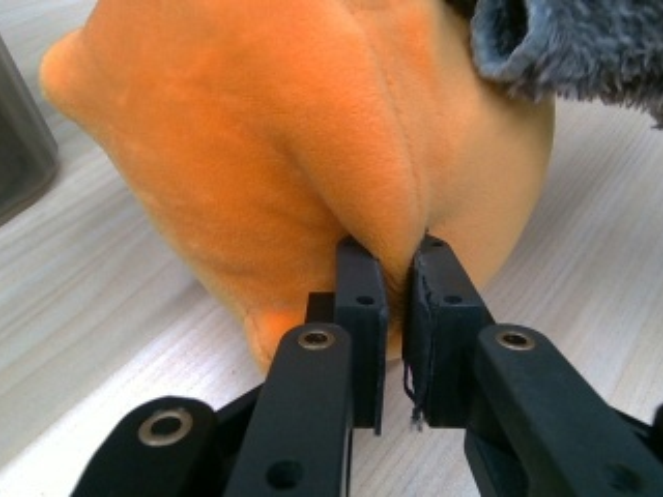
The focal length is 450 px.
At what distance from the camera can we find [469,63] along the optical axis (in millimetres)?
102

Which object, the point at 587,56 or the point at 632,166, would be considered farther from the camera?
the point at 632,166

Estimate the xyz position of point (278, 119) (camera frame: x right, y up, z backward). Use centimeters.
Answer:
(-0.9, 2.3, -8.1)

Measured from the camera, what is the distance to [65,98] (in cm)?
10.4

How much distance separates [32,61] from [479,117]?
273mm

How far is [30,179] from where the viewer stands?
190mm

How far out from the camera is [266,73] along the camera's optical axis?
0.089 m

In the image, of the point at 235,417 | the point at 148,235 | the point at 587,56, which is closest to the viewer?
the point at 235,417

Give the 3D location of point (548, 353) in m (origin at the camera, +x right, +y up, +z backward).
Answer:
(0.032, -0.015, -0.064)

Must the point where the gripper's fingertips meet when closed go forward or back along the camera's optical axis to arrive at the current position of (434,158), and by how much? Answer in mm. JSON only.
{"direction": "back", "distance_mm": 20}

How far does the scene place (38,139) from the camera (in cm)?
19.0

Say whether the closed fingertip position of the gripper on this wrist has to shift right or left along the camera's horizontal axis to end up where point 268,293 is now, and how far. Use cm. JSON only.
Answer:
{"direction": "left", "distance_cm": 3.0}

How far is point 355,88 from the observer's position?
2.99 inches

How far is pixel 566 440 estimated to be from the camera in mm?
49

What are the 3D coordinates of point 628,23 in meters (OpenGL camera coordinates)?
(0.062, 0.047, -0.091)

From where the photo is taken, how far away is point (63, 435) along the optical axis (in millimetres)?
136

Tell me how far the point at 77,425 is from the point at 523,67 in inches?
6.15

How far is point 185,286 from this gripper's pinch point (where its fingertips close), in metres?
0.087

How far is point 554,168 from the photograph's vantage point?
7.89 inches

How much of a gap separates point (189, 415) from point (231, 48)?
68 mm

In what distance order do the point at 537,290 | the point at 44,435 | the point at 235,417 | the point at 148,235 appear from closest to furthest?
the point at 235,417
the point at 44,435
the point at 537,290
the point at 148,235

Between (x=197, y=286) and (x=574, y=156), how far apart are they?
0.580 ft

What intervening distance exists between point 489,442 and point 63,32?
0.331 m

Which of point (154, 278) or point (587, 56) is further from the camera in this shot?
point (154, 278)

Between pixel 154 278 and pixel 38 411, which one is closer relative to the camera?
pixel 38 411

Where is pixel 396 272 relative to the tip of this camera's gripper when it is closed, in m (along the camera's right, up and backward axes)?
(-0.001, 0.003, 0.023)

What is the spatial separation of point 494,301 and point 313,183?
0.326 feet
